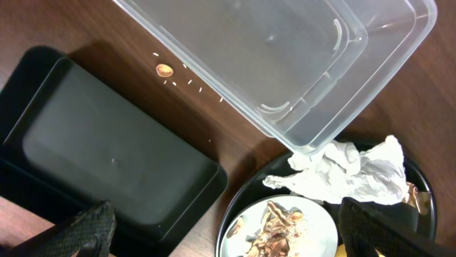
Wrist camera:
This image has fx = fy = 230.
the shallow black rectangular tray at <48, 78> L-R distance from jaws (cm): 22.4 left
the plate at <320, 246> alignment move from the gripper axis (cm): 14.8 right and 26.0 down
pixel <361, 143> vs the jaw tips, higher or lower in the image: higher
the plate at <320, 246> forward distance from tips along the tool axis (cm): 17.8
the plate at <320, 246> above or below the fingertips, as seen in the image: below
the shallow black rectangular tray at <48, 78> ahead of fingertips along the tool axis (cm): 21.1
